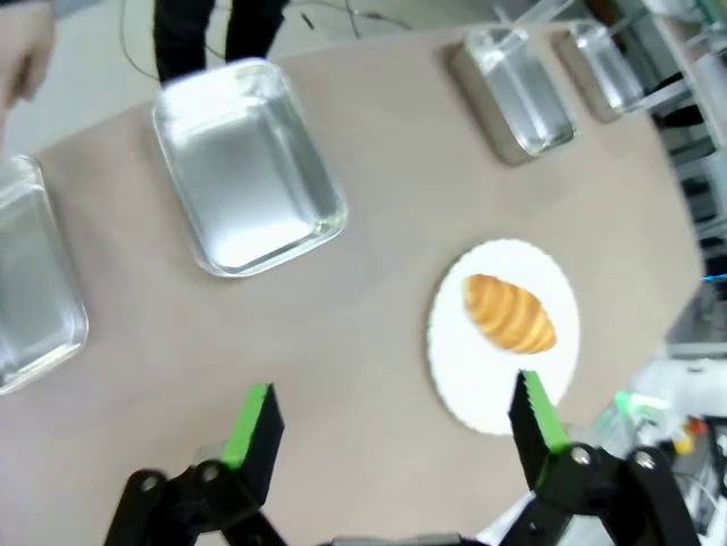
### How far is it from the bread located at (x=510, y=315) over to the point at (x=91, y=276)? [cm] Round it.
41 cm

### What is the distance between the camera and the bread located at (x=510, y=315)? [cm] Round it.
41 cm

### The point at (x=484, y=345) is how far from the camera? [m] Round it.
0.44 m

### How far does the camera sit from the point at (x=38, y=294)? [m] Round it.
0.29 m

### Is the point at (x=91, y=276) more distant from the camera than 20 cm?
yes

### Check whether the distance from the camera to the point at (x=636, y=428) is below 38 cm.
no

